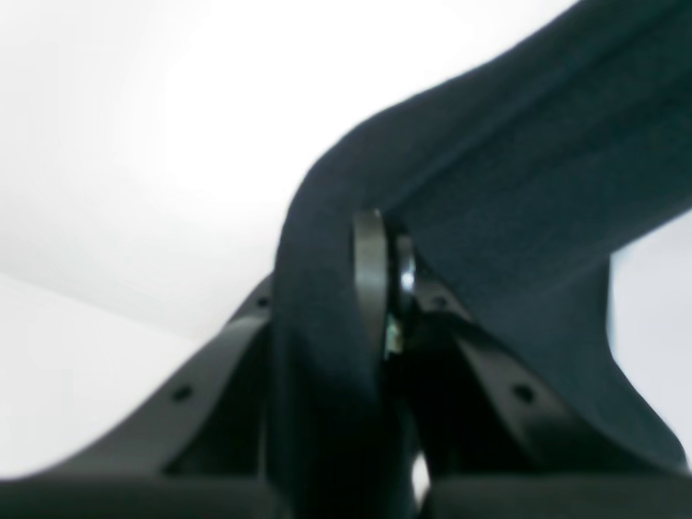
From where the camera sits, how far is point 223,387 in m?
0.065

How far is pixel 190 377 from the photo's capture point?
6.8 cm

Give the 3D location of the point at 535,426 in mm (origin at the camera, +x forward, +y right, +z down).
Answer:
(54, 27, 24)

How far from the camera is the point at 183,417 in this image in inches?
2.29

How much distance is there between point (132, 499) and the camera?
0.135ft

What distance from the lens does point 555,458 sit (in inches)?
1.89

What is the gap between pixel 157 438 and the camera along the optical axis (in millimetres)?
54

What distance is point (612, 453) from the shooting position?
0.049m

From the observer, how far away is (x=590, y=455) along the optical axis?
48mm

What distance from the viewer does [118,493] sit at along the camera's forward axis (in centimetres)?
4.0

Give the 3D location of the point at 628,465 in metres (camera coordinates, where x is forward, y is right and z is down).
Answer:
(0.047, 0.035, 0.025)
